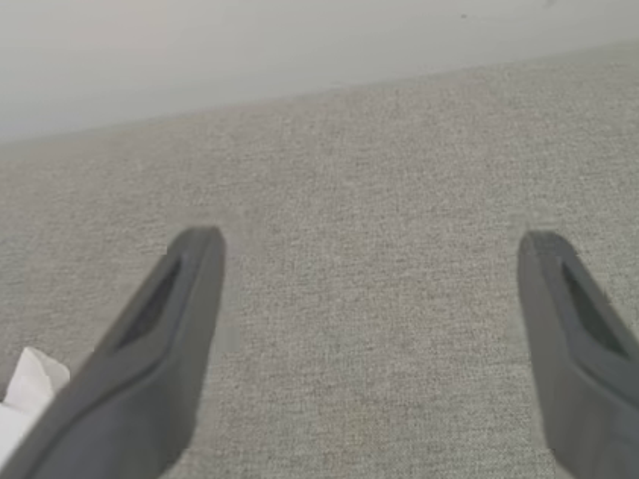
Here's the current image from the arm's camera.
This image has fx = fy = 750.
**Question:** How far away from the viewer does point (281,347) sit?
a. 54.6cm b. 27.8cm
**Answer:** b

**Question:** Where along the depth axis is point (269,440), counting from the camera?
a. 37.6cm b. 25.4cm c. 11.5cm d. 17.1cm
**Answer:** b

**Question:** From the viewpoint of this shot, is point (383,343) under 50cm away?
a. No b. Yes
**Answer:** b

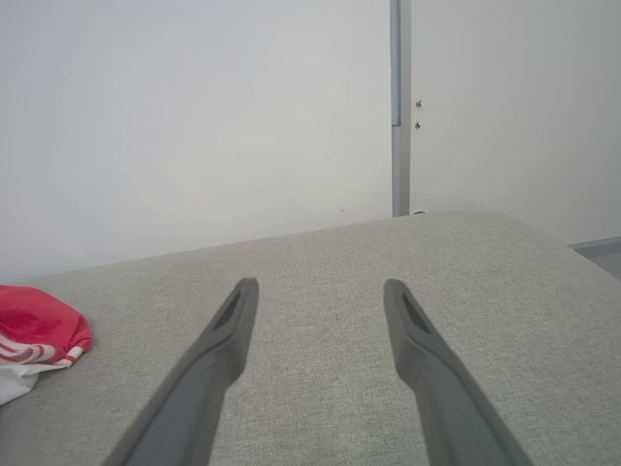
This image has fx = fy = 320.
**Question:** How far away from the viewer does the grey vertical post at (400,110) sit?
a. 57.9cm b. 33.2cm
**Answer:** a

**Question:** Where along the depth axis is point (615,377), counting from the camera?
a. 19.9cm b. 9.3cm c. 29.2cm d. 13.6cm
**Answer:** a

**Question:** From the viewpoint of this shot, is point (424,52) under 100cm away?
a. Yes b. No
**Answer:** a

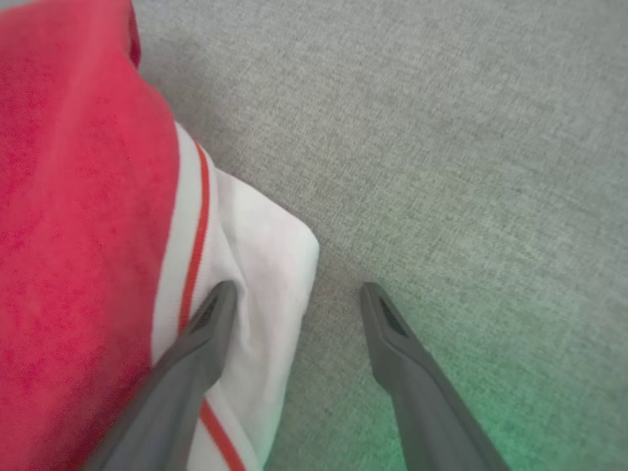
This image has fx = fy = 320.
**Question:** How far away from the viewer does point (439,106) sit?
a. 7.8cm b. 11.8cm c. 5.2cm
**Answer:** b

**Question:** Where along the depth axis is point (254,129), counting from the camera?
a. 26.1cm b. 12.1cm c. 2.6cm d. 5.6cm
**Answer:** b

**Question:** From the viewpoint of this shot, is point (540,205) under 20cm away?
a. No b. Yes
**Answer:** b

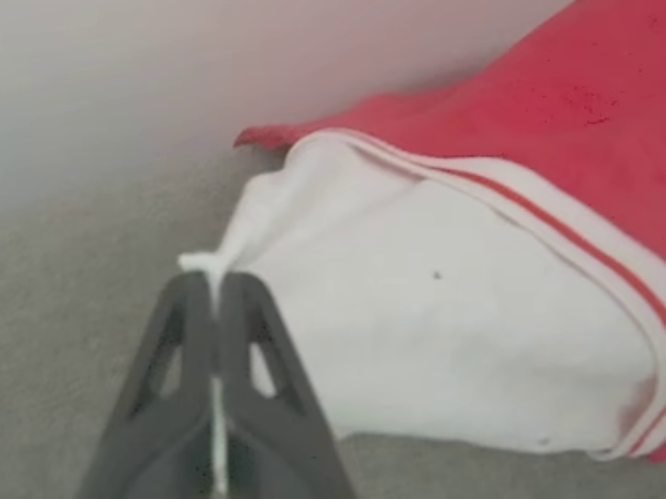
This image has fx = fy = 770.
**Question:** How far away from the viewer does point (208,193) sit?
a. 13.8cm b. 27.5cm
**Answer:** b

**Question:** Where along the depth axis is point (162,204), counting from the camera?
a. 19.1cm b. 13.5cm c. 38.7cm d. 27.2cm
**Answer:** d

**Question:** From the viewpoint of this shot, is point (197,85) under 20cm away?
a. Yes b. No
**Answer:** b

